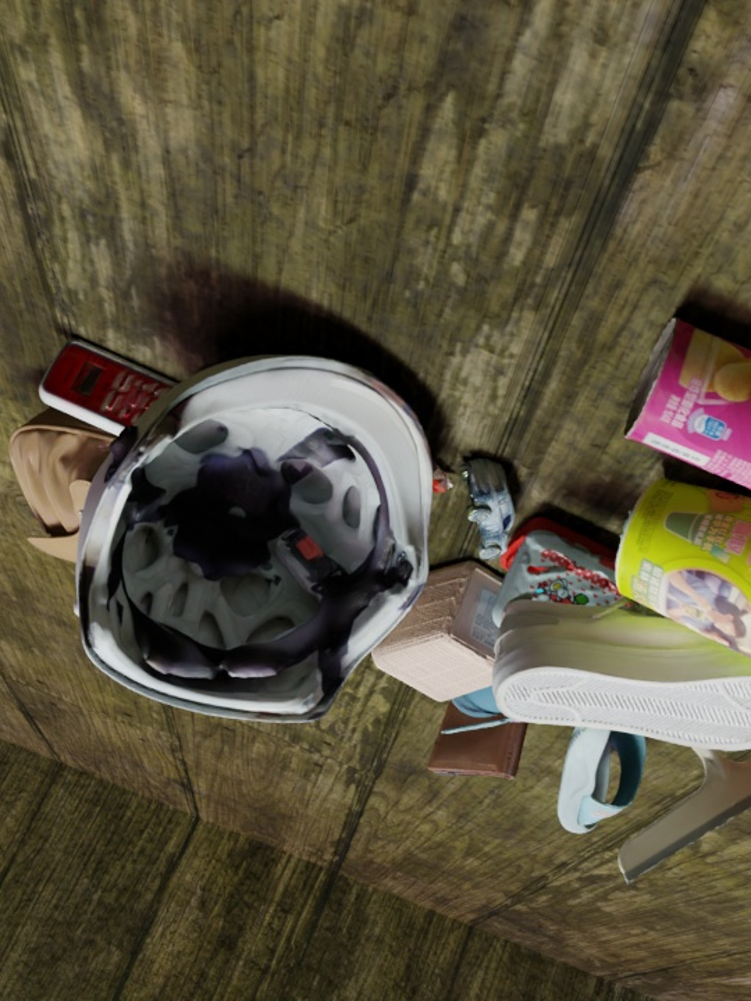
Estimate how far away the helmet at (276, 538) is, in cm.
87.0
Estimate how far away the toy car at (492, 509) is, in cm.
91.5
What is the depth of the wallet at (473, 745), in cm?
129.6
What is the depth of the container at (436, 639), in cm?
108.8
